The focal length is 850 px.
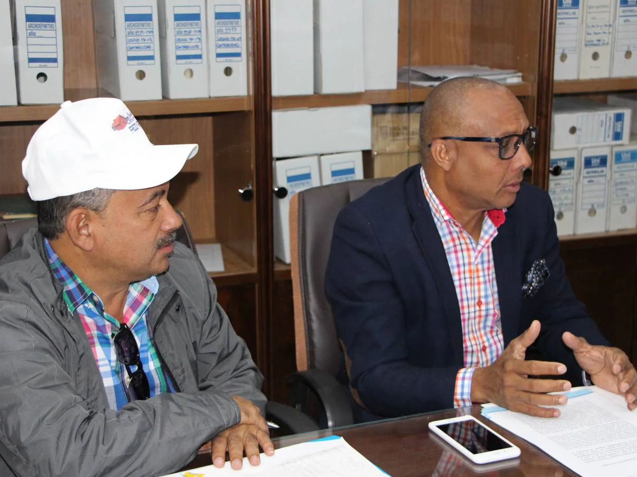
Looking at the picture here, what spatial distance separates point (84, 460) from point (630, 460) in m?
0.84

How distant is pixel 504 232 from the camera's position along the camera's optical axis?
6.59 feet

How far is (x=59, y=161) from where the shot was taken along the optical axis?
1.44 m

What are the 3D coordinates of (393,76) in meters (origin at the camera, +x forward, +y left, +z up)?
(2.81, -0.25, 0.54)

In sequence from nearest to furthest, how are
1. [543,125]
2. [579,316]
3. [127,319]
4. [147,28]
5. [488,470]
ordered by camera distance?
[488,470], [127,319], [579,316], [147,28], [543,125]

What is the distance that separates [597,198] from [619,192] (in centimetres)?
10

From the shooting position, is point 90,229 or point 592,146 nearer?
point 90,229

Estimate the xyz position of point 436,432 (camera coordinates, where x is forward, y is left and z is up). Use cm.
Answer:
(141, -20, -32)

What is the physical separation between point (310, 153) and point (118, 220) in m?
1.28

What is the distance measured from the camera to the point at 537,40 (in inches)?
114

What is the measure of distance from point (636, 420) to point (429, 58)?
77.2 inches

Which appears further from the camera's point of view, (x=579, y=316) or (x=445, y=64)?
(x=445, y=64)

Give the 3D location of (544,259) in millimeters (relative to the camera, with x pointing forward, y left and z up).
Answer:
(2088, -558, -53)

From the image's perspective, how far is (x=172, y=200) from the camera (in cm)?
285

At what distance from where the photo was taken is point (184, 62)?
99.7 inches

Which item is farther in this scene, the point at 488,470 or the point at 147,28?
the point at 147,28

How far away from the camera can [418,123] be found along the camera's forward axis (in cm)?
291

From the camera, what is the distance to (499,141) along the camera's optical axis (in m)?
1.90

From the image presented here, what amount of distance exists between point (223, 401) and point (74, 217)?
412 mm

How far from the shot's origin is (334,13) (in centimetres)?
264

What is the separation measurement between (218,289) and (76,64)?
2.71 ft

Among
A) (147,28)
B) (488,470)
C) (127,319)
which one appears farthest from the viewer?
(147,28)

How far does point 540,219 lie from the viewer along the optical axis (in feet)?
6.83
